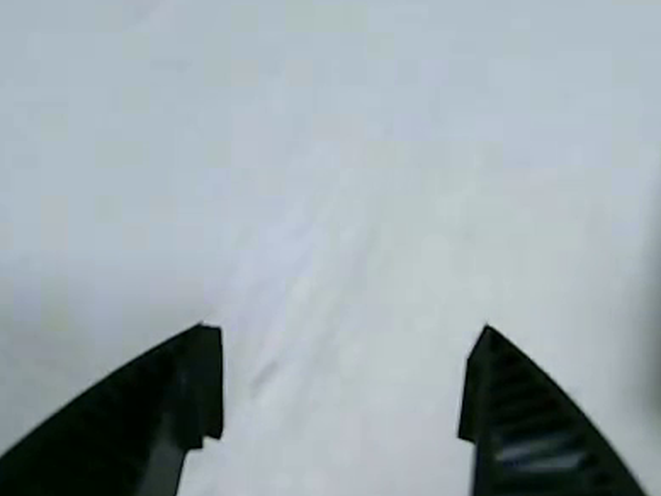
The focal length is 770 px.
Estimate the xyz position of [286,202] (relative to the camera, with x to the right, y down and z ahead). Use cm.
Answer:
(-1.4, -1.4, 24.2)

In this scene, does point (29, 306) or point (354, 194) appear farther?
point (354, 194)

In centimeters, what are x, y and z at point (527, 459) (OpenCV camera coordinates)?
(2.4, 2.6, 9.9)

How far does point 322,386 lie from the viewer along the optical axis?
20.9 cm

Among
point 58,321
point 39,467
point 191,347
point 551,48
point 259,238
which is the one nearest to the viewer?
point 39,467

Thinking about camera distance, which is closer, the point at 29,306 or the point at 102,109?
the point at 29,306

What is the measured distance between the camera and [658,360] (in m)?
0.229

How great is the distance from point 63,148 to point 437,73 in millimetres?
136

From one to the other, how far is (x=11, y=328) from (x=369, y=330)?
3.93 inches

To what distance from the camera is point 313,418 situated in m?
0.204

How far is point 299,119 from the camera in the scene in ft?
0.863

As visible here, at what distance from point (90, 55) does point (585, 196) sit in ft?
0.580

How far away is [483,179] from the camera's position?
0.259 m

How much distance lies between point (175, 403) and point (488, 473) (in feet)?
0.143

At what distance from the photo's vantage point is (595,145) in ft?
0.900

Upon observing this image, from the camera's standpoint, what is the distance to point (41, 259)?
218mm

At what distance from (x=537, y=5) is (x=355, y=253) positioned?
0.147m

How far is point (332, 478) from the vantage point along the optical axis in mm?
196

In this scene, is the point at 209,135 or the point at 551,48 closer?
the point at 209,135

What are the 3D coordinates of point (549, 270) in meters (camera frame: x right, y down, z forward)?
(0.066, 0.007, 0.242)

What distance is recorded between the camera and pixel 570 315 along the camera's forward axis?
23.4cm

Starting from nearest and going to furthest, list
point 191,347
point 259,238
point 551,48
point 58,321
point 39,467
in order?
1. point 39,467
2. point 191,347
3. point 58,321
4. point 259,238
5. point 551,48
